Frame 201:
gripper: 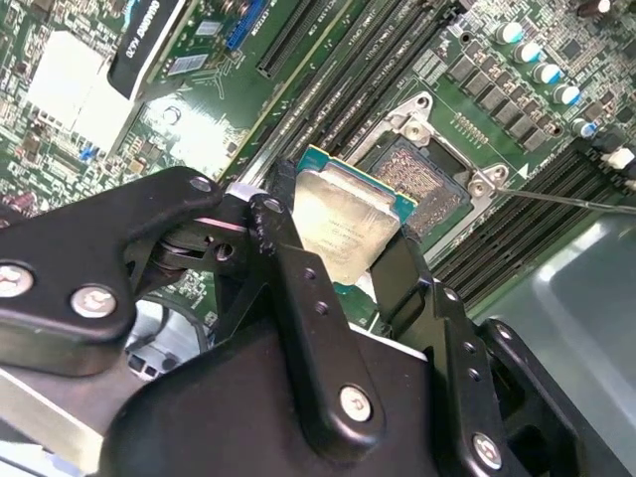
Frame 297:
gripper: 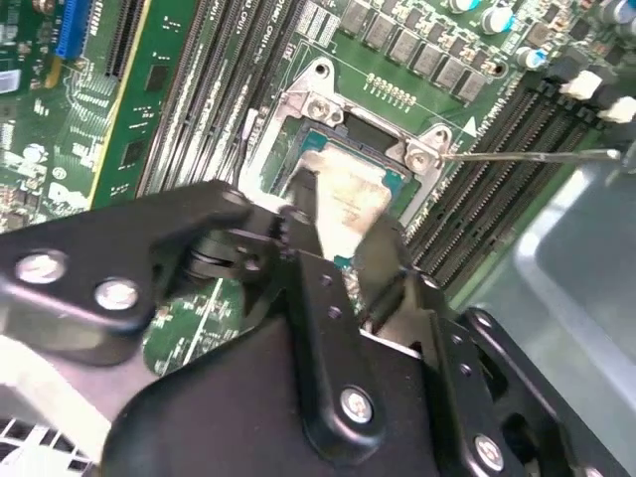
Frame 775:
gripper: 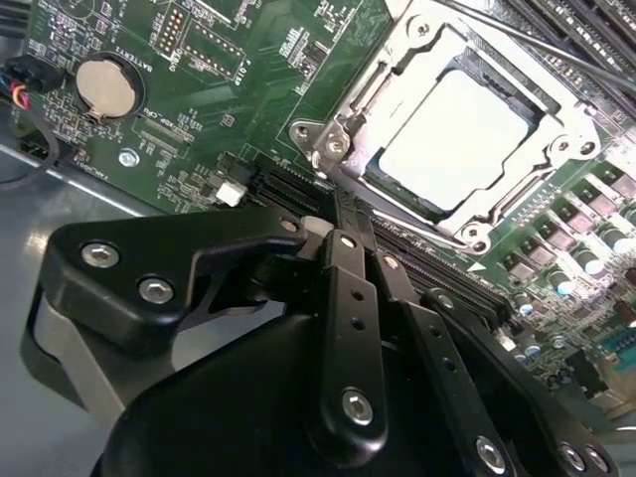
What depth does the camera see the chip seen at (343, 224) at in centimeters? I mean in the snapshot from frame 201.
approximately 14.4 centimetres

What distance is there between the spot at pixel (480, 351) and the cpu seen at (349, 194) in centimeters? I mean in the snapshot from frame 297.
approximately 8.5 centimetres

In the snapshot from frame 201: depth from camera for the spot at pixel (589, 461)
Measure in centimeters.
approximately 8.0 centimetres

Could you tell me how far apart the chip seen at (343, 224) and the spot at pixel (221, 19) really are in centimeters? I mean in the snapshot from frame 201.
approximately 8.7 centimetres

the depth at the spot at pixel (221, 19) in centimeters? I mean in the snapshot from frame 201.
approximately 14.2 centimetres

